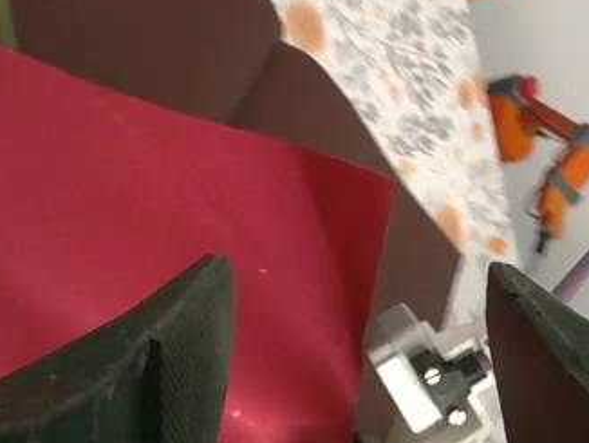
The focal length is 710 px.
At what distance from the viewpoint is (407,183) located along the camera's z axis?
1.872ft

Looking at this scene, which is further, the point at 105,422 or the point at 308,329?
the point at 308,329

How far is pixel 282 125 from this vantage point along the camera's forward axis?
474 millimetres

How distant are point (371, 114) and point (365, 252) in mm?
292

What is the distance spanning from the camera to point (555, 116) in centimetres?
72.3

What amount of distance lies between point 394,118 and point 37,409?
0.52 meters

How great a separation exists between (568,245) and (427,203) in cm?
23.4

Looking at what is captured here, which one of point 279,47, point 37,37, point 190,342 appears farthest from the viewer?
point 279,47

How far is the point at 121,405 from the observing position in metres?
0.08

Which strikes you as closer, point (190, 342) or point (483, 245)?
point (190, 342)

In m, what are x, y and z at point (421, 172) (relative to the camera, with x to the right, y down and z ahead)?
(0.108, -0.041, 0.589)

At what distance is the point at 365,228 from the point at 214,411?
0.491 feet

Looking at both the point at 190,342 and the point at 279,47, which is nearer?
the point at 190,342

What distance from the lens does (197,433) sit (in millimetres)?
120

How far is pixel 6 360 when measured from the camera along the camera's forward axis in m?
0.23

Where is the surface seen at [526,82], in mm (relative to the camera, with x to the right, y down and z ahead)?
(251, -150, 738)

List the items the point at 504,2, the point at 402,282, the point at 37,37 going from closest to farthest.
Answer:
the point at 37,37, the point at 402,282, the point at 504,2

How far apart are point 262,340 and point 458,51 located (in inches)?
18.88

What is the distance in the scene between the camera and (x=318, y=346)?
270 mm

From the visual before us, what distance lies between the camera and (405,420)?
0.26 meters

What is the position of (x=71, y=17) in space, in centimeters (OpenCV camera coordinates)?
(-11.4, -10.5, 36.8)

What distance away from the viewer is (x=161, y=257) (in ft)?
0.83

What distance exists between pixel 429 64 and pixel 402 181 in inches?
4.97
